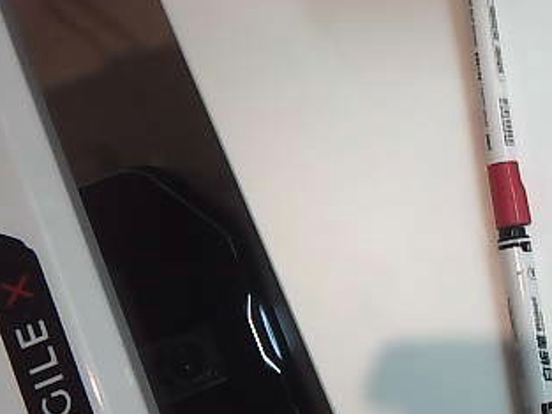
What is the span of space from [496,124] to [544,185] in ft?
0.130

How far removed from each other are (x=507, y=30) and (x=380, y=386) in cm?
18.8

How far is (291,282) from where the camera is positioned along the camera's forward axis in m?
0.388

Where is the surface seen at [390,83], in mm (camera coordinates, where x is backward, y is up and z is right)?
(-396, 62, 57)

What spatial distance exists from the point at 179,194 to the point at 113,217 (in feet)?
0.286

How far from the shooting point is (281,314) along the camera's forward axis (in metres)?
0.388

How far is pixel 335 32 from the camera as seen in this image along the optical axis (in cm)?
40.4

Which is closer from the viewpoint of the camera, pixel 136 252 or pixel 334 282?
pixel 334 282

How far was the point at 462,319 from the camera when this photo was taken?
0.375 m

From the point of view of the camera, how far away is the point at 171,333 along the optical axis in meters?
1.032

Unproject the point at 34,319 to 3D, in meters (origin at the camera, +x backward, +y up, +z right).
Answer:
(-0.400, -0.053, -0.112)

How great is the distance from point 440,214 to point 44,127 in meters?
0.199

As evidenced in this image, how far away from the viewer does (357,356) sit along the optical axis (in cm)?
37.9

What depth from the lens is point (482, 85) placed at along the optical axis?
378 mm

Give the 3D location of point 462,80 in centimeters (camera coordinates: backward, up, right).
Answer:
(-39.2, 6.4, 9.3)

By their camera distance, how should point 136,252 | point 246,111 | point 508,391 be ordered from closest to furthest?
point 508,391 → point 246,111 → point 136,252

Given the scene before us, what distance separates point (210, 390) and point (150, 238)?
208mm

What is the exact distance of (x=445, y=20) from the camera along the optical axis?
39.7 centimetres

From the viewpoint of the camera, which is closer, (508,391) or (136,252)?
(508,391)

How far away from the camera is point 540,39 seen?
1.280 ft

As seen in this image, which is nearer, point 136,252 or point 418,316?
point 418,316

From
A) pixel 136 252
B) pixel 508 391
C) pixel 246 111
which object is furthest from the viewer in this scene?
pixel 136 252

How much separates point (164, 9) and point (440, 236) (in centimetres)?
18.0
